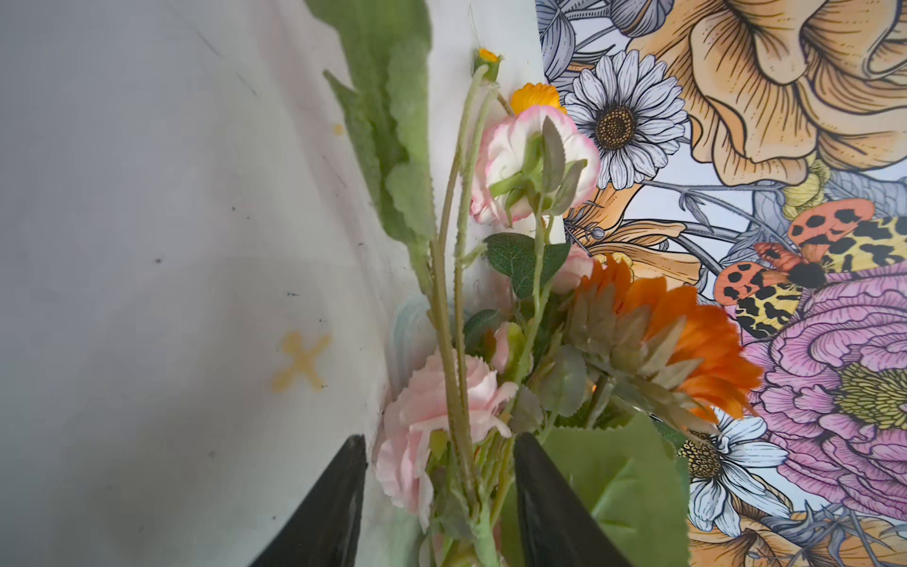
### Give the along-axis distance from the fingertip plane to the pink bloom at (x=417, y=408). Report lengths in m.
0.031 meters

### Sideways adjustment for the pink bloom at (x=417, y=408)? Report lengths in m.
0.009 meters to the left

